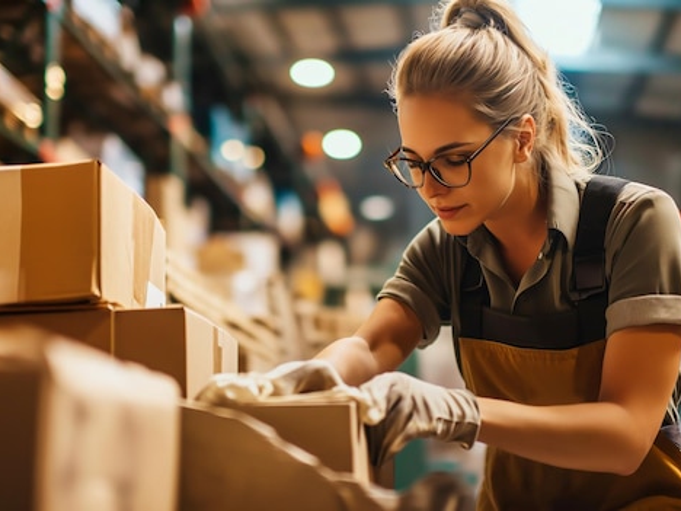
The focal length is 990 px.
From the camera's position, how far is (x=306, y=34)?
31.4ft

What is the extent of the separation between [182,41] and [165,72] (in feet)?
1.03

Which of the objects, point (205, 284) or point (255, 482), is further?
point (205, 284)

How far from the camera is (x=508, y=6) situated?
2.13m

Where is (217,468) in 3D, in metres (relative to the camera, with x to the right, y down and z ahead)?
(-0.16, 0.28, 1.30)

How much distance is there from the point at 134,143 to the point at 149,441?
515cm

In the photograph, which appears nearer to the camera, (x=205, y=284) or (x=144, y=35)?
(x=205, y=284)

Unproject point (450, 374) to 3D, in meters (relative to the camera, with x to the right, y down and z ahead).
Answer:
(0.64, 0.69, 5.75)

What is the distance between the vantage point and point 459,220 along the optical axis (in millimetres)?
1945

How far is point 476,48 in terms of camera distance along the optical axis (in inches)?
76.9

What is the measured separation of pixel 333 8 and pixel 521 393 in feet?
24.3

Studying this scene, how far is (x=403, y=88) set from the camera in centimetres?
194

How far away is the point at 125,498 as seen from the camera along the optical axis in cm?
117

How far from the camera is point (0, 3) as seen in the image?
4.24m

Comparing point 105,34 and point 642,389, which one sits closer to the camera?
point 642,389

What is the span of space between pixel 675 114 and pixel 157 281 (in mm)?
9622

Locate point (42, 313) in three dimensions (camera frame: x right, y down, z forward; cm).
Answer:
(-47, 9, 159)

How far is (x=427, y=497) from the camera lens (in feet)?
4.41

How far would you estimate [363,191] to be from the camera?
13.4 metres

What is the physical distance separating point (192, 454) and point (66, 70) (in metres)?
4.10

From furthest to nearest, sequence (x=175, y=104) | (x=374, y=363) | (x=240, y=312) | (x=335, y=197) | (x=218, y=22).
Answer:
(x=335, y=197) > (x=218, y=22) > (x=175, y=104) > (x=240, y=312) > (x=374, y=363)

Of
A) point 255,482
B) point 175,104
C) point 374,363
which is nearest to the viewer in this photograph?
point 255,482

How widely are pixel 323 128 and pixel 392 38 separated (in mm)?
2502
